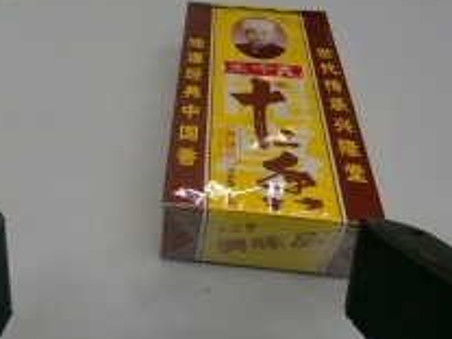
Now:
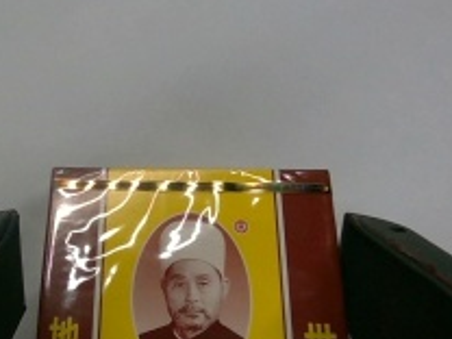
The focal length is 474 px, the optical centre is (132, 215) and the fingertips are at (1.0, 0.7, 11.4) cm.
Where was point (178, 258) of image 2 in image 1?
[252, 27]
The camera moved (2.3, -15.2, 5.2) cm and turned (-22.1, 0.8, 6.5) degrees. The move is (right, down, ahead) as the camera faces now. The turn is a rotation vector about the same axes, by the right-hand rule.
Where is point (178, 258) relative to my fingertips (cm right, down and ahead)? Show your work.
Match in image 1: (252, 27)
Lens distortion: small
Corrected for the turn = (252, 27) rotated by (22.1, -0.8, -6.5) degrees = (238, -255)
Disparity in y = -255 - 258 = -513 px
Pixels from centre = -255 - 215 = -470 px
Depth = (focal length · move down - pixels from centre · move ahead) / disparity = (474 · (-15.2) - (-470) · 5.2) / (-513) = (-7204.8 - (-2444)) / (-513) = -4760.8 / (-513) = 9.3 cm
Right of the camera = (x - centre x) · depth / focal length = (178 - 132) · 9.3 / 474 = 0.9 cm
Down from the camera = (y - centre y) · depth / focal length = (258 - 215) · 9.3 / 474 = 0.8 cm
From the fingertips = (right, down, depth) - fingertips = (0.9, 0.8, 9.3) - (1.0, 0.7, 11.4) = (-0.1, 0.1, -2.1) cm
Is that point where the fingertips would close? yes
